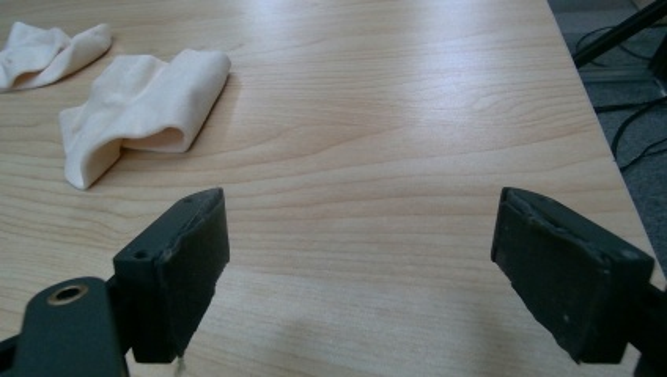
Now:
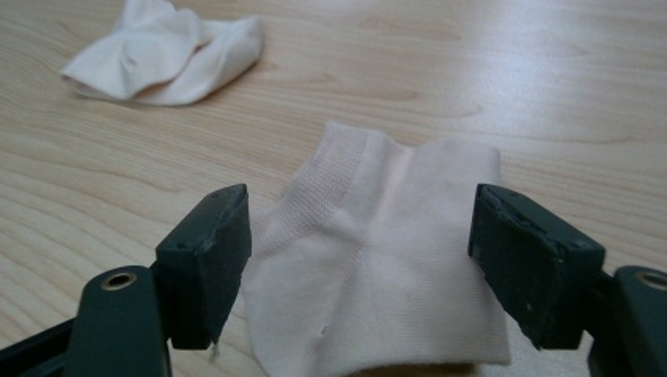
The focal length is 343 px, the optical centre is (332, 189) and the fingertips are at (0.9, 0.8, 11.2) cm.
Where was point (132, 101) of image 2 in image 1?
[14, 89]
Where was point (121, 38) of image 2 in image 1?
[8, 52]
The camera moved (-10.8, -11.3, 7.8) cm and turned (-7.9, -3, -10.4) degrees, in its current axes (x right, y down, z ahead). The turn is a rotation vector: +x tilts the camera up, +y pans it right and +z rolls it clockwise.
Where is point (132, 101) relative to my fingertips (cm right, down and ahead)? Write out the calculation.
In image 1: (14, 89)
Lens distortion: small
Without the rotation = (14, 89) rotated by (7.9, 3, 10.4) degrees = (55, -15)
Parallax in y = -15 - 101 = -116 px
Pixels from centre = -15 - 189 = -204 px
Depth = (focal length * move down - pixels from centre * move ahead) / parallax = (343 * (-11.3) - (-204) * 7.8) / (-116) = (-3875.9 - (-1591.2)) / (-116) = -2284.7 / (-116) = 19.7 cm
Right of the camera = (x - centre x) * depth / focal length = (132 - 332) * 19.7 / 343 = -11.5 cm
Down from the camera = (y - centre y) * depth / focal length = (101 - 189) * 19.7 / 343 = -5.1 cm
From the fingertips = (right, down, depth) - fingertips = (-11.5, -5.1, 19.7) - (0.9, 0.8, 11.2) = (-12.4, -5.9, 8.5) cm
Between the fingers? no
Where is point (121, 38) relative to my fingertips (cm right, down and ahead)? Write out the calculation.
In image 1: (8, 52)
Lens distortion: small
Without the rotation = (8, 52) rotated by (7.9, 3, 10.4) degrees = (52, -57)
Parallax in y = -57 - 38 = -95 px
Pixels from centre = -57 - 189 = -246 px
Depth = (focal length * move down - pixels from centre * move ahead) / parallax = (343 * (-11.3) - (-246) * 7.8) / (-95) = (-3875.9 - (-1918.8)) / (-95) = -1957.1 / (-95) = 20.6 cm
Right of the camera ≈ -12.8 cm
Down from the camera ≈ -9.2 cm
From the fingertips = (right, down, depth) - fingertips = (-12.8, -9.2, 20.6) - (0.9, 0.8, 11.2) = (-13.7, -10.0, 9.4) cm
Between the fingers? no
